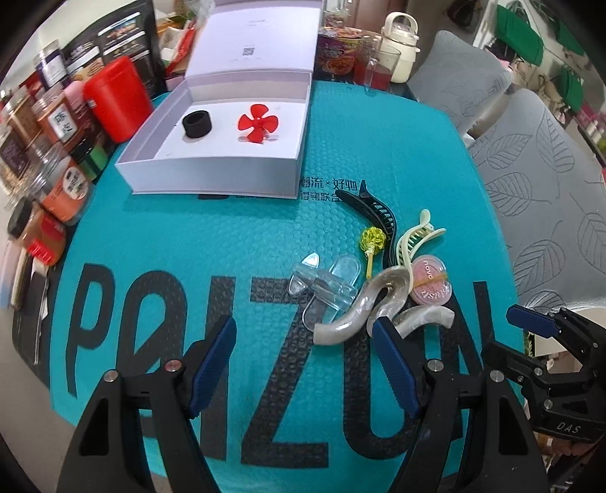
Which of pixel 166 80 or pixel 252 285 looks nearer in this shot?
pixel 252 285

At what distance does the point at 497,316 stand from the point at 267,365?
0.869 feet

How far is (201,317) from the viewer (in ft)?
0.624

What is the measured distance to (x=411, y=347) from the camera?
8.3 cm

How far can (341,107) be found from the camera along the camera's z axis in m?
0.323

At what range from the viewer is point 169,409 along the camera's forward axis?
5.0 centimetres

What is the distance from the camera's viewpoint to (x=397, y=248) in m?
0.209

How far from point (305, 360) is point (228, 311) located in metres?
0.080

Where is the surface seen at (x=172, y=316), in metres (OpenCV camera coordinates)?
(-0.121, 0.056, 0.188)

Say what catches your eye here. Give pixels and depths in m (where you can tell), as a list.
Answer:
- red drink glass [377,66]
- black hair clip [379,216]: 0.223 m
- pink round tin [432,284]: 0.201 m
- red canister [117,99]
- cream kettle [402,42]
- yellow-wrapped lollipop [373,243]: 0.202 m

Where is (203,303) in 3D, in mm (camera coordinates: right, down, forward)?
(-89, 42, 196)

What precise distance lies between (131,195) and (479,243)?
1.511 ft

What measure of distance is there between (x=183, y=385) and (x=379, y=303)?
15.4 cm

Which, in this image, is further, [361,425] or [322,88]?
[322,88]

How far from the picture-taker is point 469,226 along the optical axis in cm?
24.4

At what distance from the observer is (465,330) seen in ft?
0.635

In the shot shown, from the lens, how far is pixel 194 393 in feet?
0.200
